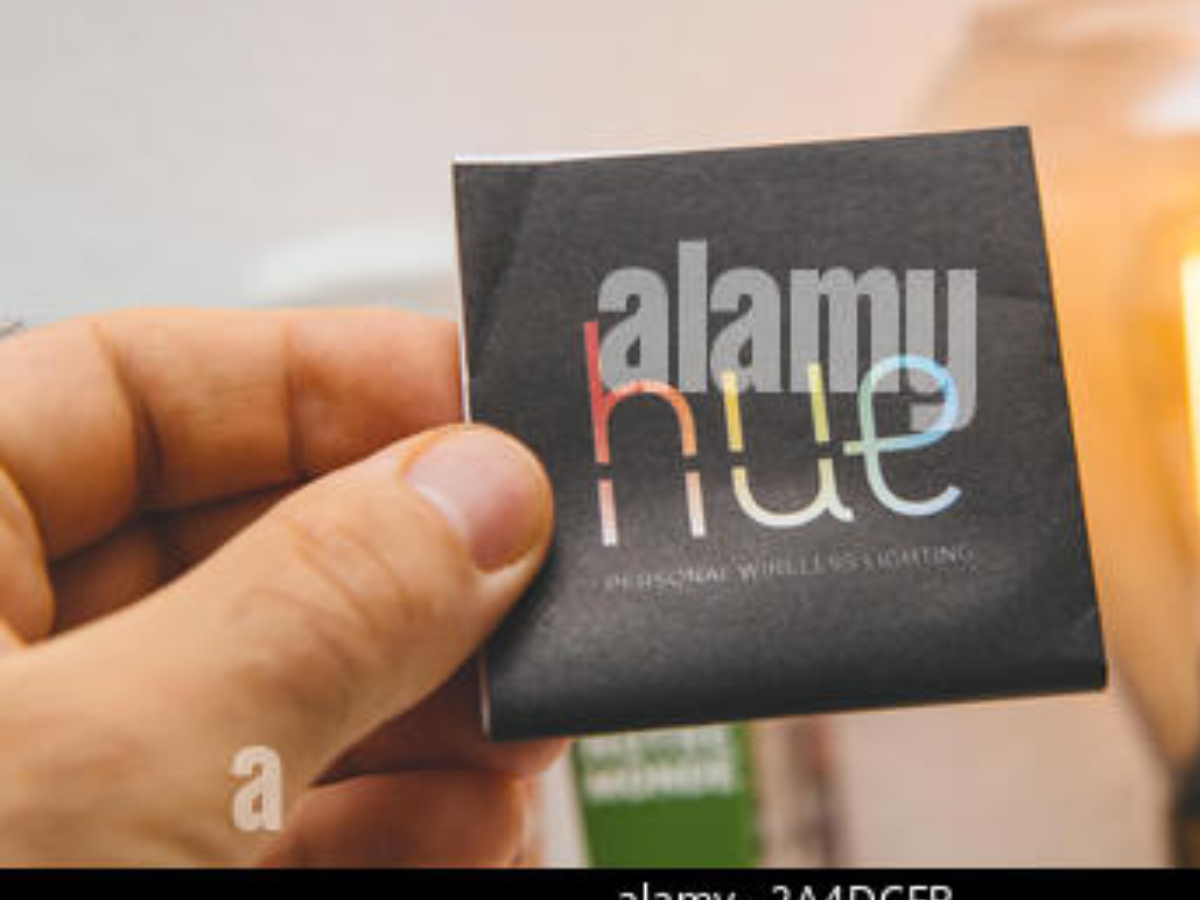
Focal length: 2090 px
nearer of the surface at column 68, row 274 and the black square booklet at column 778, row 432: the black square booklet at column 778, row 432
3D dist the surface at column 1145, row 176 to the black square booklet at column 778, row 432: 145 mm
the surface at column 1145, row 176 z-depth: 411 mm
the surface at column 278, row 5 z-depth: 433 mm
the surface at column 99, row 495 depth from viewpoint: 326 mm
